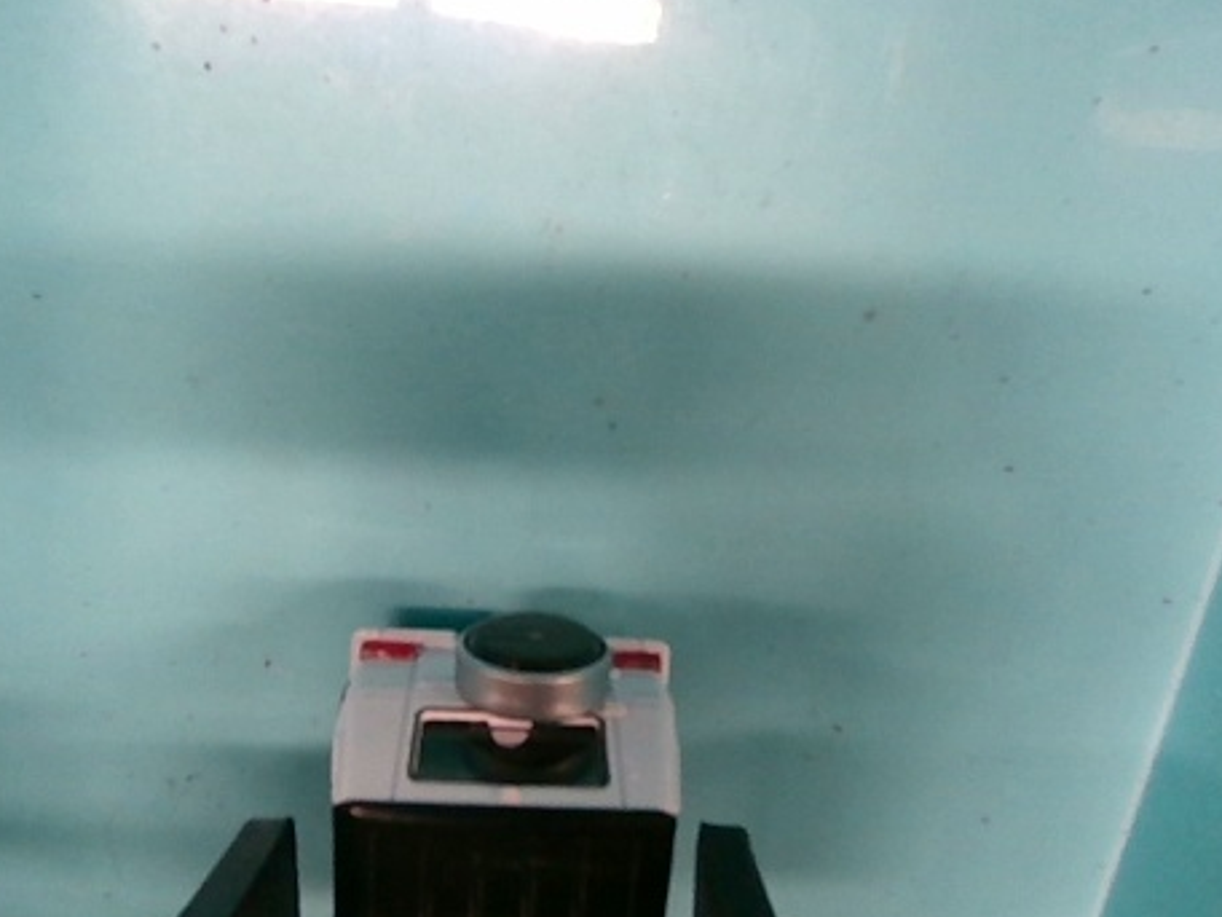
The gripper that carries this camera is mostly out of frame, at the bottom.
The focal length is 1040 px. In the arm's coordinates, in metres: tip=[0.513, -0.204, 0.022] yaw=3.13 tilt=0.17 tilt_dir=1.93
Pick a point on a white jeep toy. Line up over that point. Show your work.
White jeep toy: at (505, 845)
Going straight down, the gripper lands at: (500, 877)
Error right in the picture ≈ 0.001 m
Error up in the picture ≈ 0.026 m
Picture right, in the arm's axes = (cos(yaw), sin(yaw)) = (cos(3.13), sin(3.13)) = (-1.000, 0.012)
Picture up, in the arm's axes = (-sin(yaw), cos(yaw)) = (-0.012, -1.000)
Move = error right * picture right + error up * picture up = 0.001 * (-1.000, 0.012) + 0.026 * (-0.012, -1.000) = (-0.001, -0.026) m
New position = tip + move = (0.513, -0.204) + (-0.001, -0.026) = (0.512, -0.230) m
Length of the move = sqrt((-0.001)^2 + (-0.026)^2) = 0.026 m
Lined up already (within 0.02 m)? 0.026 >= 0.02, so no
